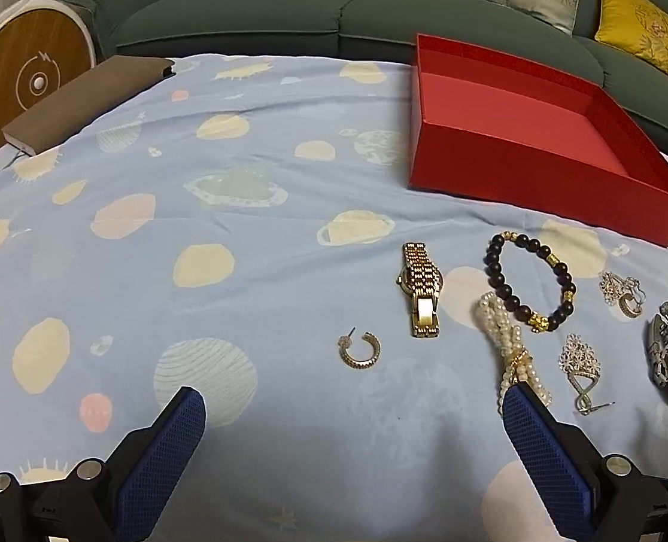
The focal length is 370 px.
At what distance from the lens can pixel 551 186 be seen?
20.9 centimetres

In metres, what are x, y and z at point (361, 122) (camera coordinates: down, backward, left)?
(-0.124, -0.292, -0.022)

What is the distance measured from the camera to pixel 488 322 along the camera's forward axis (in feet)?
0.55

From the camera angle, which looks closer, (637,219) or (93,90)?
(637,219)

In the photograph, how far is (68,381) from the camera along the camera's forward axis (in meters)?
0.14

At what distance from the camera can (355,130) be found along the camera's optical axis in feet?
0.93

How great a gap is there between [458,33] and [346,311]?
856 millimetres

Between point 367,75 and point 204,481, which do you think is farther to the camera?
point 367,75

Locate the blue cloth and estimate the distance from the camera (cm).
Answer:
(54, 221), 21.4 cm

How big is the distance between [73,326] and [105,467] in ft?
0.43

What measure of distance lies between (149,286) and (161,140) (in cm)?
15.9

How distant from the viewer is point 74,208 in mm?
221

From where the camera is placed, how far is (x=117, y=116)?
312 mm

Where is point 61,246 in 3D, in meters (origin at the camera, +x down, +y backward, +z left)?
(-0.018, -0.197, 0.181)

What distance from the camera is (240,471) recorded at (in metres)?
0.13

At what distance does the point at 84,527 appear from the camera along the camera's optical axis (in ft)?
0.15

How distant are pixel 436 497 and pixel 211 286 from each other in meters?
0.14

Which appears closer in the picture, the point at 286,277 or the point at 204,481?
the point at 204,481
